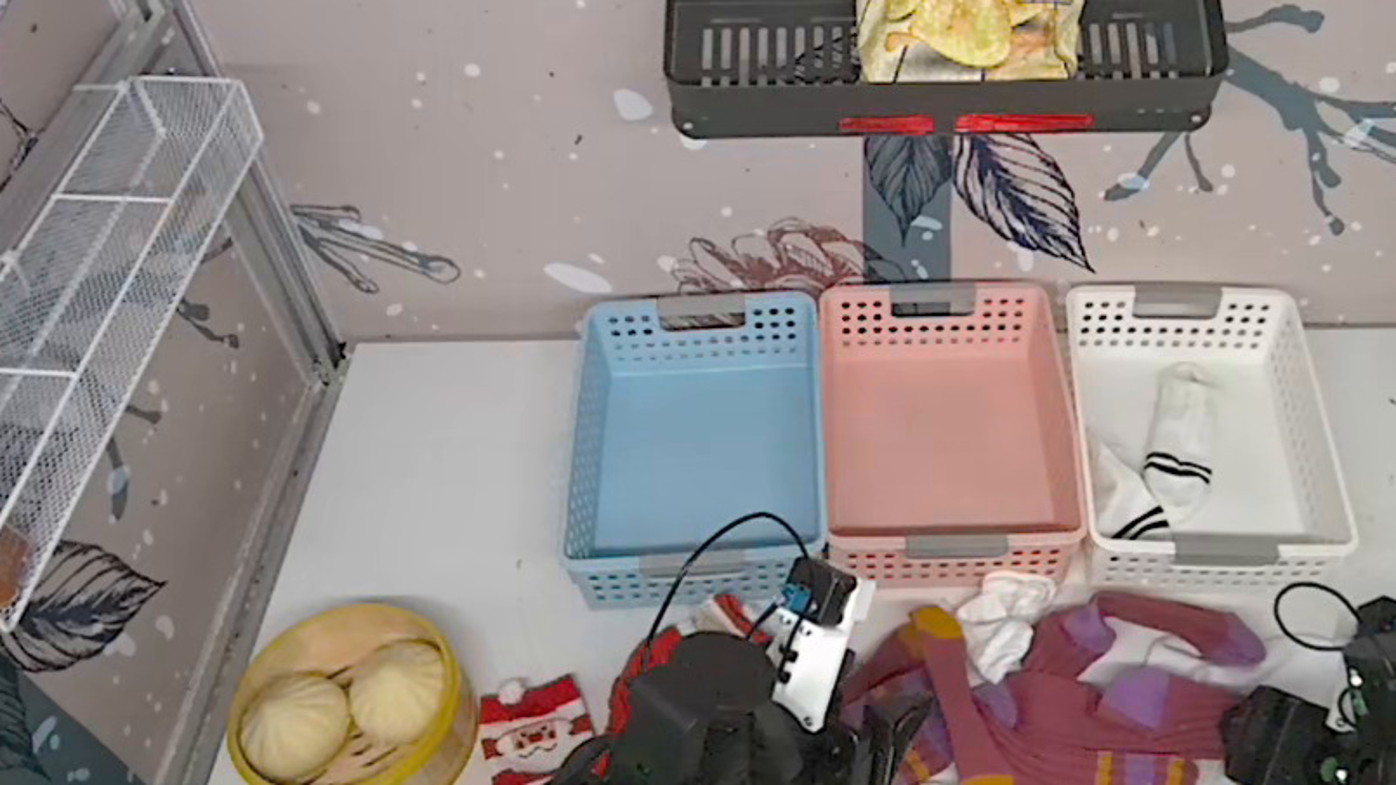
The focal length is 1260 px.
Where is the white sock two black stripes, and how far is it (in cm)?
(1181, 461), 110.2 cm
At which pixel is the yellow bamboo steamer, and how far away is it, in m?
(348, 723), 0.917 m
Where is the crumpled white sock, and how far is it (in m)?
(1007, 608), 1.013 m
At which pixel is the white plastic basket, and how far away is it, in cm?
(1207, 426), 114.5 cm
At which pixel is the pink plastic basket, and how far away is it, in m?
(952, 412), 1.176 m
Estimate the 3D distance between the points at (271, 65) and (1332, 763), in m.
0.981
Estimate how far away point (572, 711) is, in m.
0.968
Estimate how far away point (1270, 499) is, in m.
1.102
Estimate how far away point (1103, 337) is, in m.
1.199
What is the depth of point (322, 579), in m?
1.075
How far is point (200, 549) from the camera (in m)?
1.133
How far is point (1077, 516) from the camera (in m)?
0.996
